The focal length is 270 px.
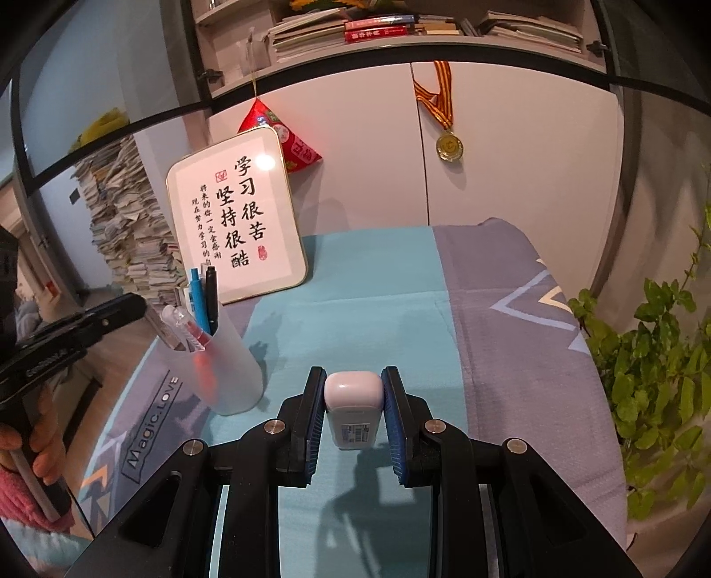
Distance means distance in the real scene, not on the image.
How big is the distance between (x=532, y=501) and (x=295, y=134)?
646 millimetres

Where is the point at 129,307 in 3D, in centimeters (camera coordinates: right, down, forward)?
(-16.2, 0.3, 15.0)

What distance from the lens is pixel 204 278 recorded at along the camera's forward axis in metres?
0.21

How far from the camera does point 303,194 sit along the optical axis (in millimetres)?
646

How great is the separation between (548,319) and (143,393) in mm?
514

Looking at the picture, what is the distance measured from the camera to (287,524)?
0.16 meters

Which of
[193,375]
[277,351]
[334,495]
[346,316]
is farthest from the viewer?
[346,316]

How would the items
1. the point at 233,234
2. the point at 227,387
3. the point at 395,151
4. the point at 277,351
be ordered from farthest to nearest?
the point at 395,151
the point at 233,234
the point at 277,351
the point at 227,387

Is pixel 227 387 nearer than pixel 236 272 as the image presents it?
Yes

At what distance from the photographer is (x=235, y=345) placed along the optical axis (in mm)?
226

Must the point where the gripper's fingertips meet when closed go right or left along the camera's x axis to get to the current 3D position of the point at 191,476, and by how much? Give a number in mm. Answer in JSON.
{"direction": "left", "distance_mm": 43}

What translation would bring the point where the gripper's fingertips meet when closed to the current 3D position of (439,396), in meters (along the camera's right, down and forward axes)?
(0.075, 0.045, 0.094)

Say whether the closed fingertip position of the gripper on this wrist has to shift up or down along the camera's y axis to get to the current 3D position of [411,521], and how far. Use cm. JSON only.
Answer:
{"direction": "down", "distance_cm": 11.9}

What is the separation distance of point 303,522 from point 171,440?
172mm

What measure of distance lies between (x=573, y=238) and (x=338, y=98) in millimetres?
678

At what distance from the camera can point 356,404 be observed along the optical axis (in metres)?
0.10

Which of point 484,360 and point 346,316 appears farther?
point 346,316

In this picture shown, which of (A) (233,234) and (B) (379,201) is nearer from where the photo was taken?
(A) (233,234)

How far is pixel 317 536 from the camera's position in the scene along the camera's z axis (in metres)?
0.15

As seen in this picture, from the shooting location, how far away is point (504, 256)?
1.163ft

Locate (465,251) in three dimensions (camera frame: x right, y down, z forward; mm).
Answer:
(166, -77, 377)

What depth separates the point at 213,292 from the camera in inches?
8.54

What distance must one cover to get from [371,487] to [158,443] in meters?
0.23

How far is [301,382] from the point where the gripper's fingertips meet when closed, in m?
0.15

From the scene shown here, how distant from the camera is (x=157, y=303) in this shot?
1205mm

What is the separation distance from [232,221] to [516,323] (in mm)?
389

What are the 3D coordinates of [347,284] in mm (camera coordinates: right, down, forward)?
(-7, -26, 367)
